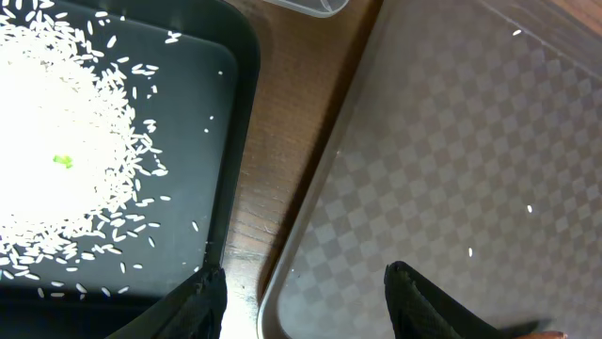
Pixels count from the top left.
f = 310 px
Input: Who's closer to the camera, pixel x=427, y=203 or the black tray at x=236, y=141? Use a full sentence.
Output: Of pixel x=427, y=203 and the black tray at x=236, y=141, the camera is closer to the black tray at x=236, y=141.
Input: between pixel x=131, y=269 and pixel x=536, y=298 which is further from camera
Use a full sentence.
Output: Of pixel x=131, y=269 and pixel x=536, y=298, the one sitting further away is pixel x=536, y=298.
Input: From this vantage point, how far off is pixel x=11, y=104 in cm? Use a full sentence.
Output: Measured from the camera, pixel x=11, y=104 is 16 cm away.
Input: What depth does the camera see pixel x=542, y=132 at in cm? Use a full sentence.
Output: Pixel x=542, y=132 sits 24 cm from the camera.
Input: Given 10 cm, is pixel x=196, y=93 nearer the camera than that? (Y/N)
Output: N.
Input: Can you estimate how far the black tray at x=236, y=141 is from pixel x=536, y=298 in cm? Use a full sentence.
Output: The Euclidean distance from pixel x=536, y=298 to the black tray at x=236, y=141 measures 28 cm.
